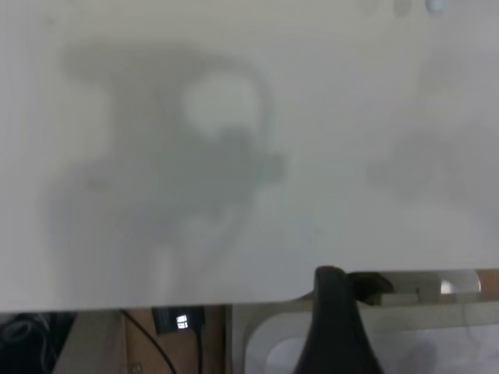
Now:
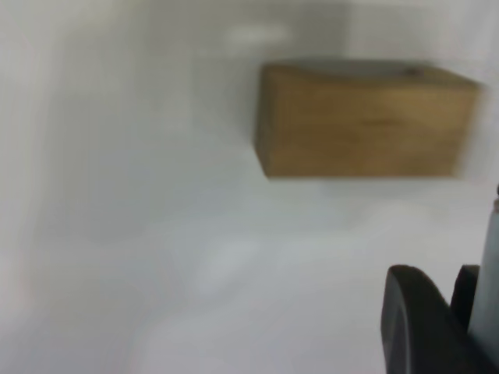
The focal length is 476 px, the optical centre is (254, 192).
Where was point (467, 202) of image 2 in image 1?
[488, 13]
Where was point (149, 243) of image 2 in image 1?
[315, 23]
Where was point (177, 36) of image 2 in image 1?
out of view
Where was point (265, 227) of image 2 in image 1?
[378, 18]
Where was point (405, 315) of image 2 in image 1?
on the gripper
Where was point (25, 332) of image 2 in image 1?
[240, 80]
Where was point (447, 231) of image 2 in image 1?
[478, 32]
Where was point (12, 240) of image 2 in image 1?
[247, 13]
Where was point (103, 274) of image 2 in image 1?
[288, 42]
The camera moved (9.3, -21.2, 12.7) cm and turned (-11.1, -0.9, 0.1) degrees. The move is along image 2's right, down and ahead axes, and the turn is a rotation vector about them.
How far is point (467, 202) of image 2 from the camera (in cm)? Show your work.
Match in image 1: (488, 13)
Lens distortion: small
With the camera's turn undone = (488, 13) rotated by (11.1, 0.9, -0.1) degrees = (521, -105)
Disparity in y = -105 − 202 = -307 px
Pixels from centre = -105 − 192 = -297 px
Depth = (focal length × move down − pixels from centre × move ahead) ÷ disparity = (476 × (-21.2) − (-297) × 12.7) ÷ (-307) = (-10091.2 − (-3771.9)) ÷ (-307) = -6319.3 ÷ (-307) = 20.6 cm
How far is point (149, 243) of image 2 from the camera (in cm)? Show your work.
Match in image 1: (315, 23)
Lens distortion: small
With the camera's turn undone = (315, 23) rotated by (11.1, 0.9, -0.1) degrees = (328, -91)
Disparity in y = -91 − 243 = -334 px
Pixels from centre = -91 − 192 = -283 px
Depth = (focal length × move down − pixels from centre × move ahead) ÷ disparity = (476 × (-21.2) − (-283) × 12.7) ÷ (-334) = (-10091.2 − (-3594.1)) ÷ (-334) = -6497.1 ÷ (-334) = 19.5 cm
